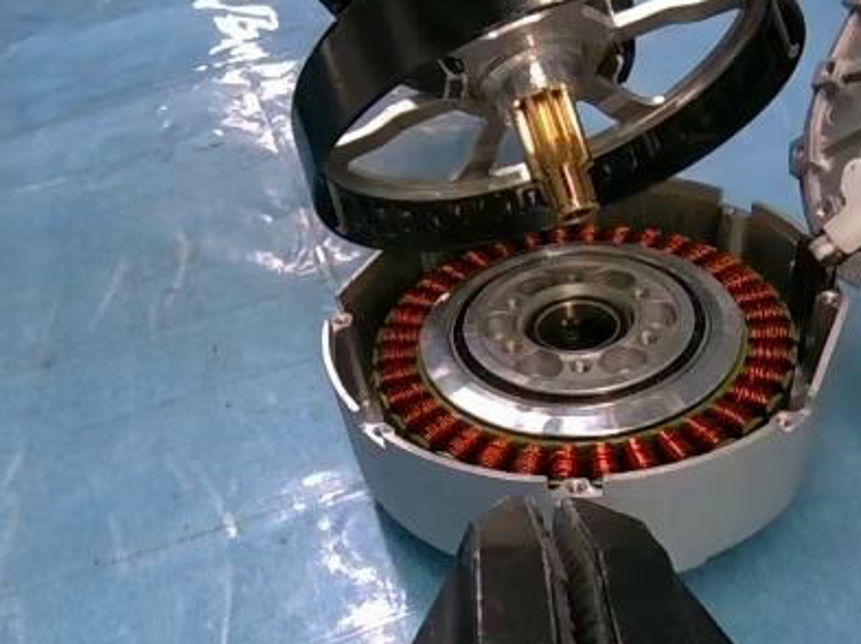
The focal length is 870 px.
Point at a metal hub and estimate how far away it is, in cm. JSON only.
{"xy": [581, 338], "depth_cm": 17.2}
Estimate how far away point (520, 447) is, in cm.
14.5
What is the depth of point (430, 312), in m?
0.174
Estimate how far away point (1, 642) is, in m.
0.174
